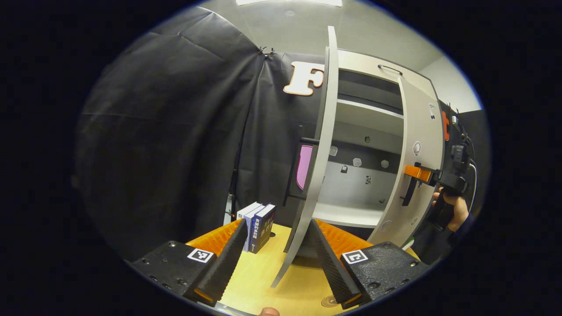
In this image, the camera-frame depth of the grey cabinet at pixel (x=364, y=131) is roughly 59.3 centimeters.
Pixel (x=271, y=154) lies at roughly 73.9 centimeters from the camera.
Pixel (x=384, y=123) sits 45.3 centimeters from the camera.
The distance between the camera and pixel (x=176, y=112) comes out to 32.5 centimeters.
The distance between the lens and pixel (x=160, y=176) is 33.1 centimeters.
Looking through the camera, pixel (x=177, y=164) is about 39.1 centimeters away.
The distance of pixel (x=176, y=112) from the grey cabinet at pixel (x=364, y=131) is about 79.0 centimeters.
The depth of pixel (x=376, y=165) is 57.1 centimeters.
